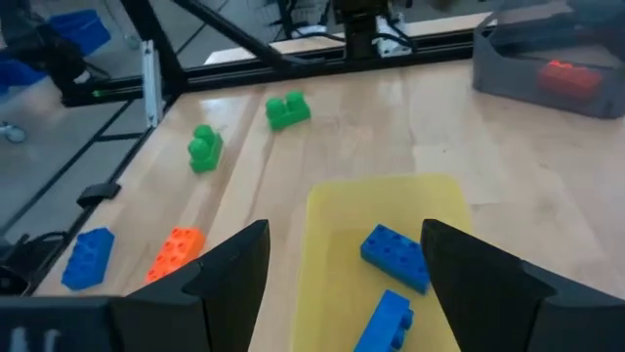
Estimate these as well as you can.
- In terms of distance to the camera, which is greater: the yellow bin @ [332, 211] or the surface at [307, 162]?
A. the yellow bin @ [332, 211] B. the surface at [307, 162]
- B. the surface at [307, 162]
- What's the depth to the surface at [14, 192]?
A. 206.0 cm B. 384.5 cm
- A. 206.0 cm
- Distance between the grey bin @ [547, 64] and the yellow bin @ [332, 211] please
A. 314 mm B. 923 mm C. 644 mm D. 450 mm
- A. 314 mm
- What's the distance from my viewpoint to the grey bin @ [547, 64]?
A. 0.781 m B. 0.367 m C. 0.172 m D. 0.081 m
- B. 0.367 m
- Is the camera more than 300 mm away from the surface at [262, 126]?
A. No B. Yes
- B. Yes
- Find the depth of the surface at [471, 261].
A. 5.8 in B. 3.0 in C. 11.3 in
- B. 3.0 in
